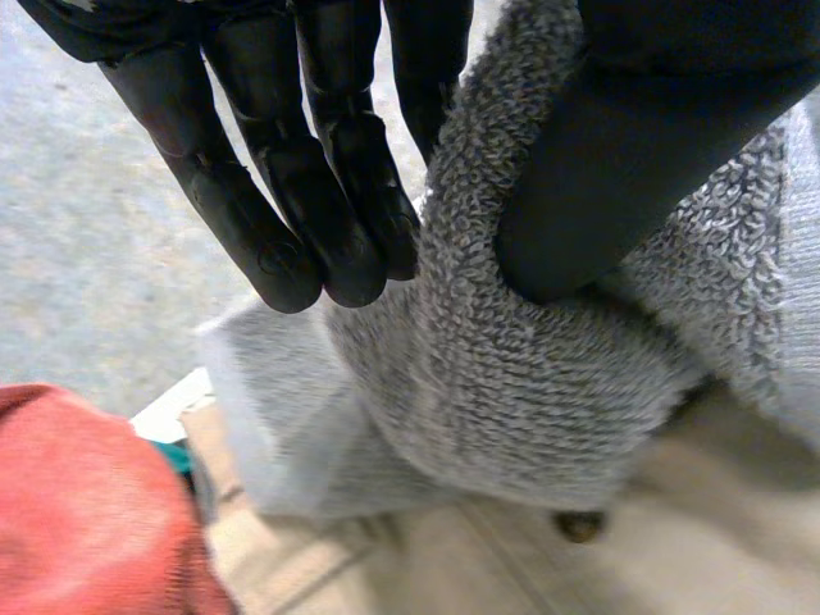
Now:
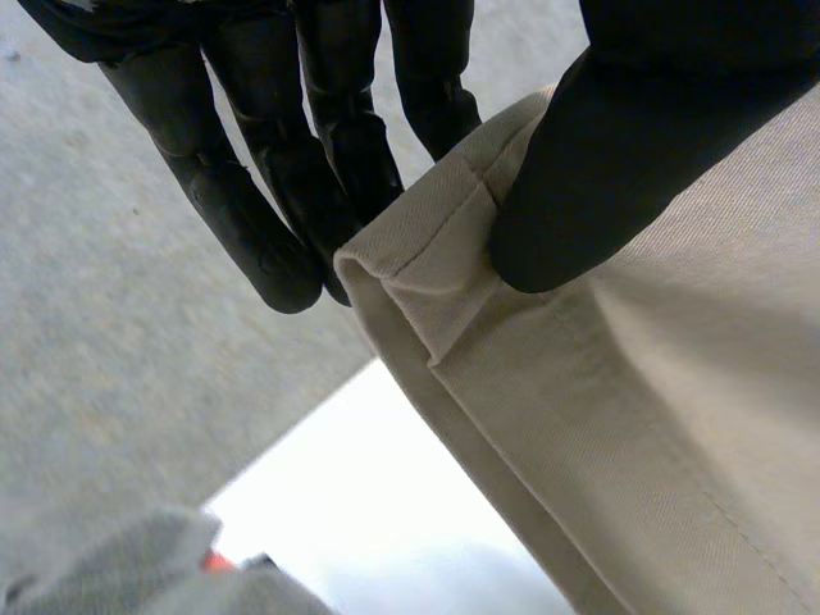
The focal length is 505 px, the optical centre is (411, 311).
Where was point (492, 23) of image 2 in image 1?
out of view
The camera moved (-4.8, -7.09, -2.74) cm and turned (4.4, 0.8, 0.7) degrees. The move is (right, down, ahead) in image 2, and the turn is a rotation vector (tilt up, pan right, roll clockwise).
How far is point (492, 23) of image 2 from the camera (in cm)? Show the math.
Match in image 1: out of view, so can't triangulate
Depth by eye ≈ 73.2 cm
